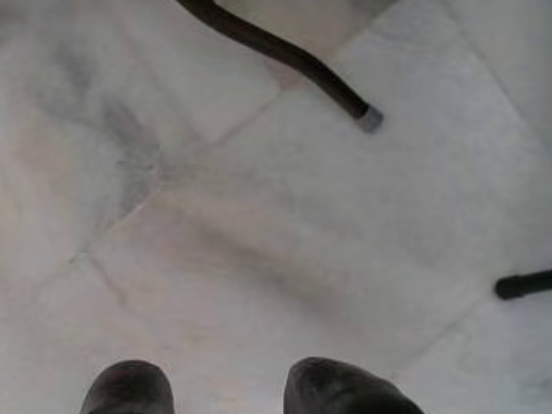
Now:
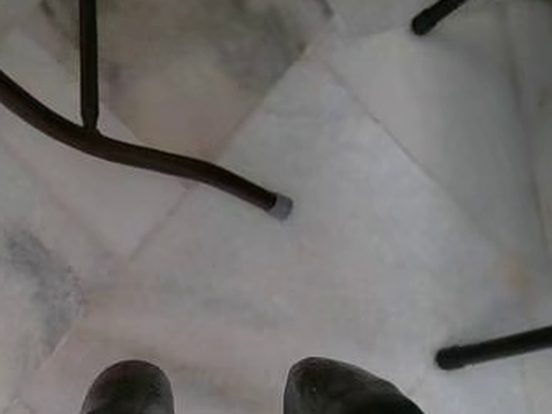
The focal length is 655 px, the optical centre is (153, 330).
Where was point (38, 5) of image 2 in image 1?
out of view
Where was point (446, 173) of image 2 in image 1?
[541, 119]
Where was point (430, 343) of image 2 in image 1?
[492, 271]
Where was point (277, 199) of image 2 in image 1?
[368, 110]
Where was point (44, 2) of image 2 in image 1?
out of view
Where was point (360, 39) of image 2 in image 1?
out of view
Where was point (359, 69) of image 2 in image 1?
[473, 6]
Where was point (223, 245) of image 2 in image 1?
[307, 146]
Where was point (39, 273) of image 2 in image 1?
[128, 142]
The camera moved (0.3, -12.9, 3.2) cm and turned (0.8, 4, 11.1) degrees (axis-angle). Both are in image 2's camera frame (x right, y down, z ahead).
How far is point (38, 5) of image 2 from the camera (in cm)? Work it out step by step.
In image 1: out of view, so can't triangulate
Depth by eye ≈ 84.7 cm
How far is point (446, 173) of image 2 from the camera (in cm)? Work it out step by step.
In image 1: (541, 119)
Lens distortion: small
Without the rotation = (541, 119) rotated by (-0.8, -4, -11.1) degrees = (436, 73)
Shift in y = 73 - 173 = -100 px
Pixels from centre = 73 - 330 = -257 px
Depth = (focal length * move down - pixels from centre * move ahead) / shift = (655 * (-12.9) - (-257) * 3.2) / (-100) = (-8449.5 - (-822.4)) / (-100) = -7627.1 / (-100) = 76.3 cm
